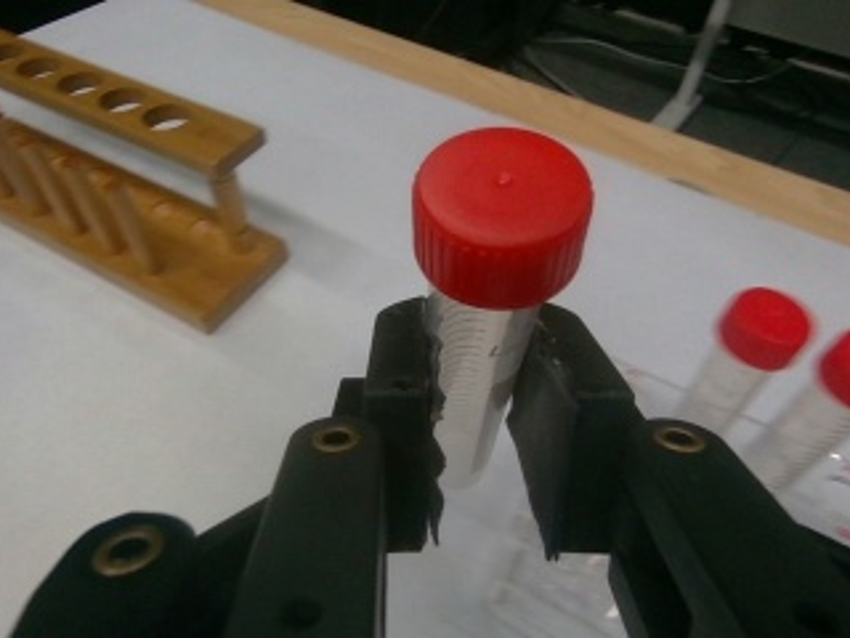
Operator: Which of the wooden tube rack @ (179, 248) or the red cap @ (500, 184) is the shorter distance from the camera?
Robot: Looks like the red cap.
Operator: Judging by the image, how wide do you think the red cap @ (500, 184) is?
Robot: Around 2 centimetres across.
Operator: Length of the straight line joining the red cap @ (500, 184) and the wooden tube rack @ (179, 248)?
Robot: approx 29 centimetres
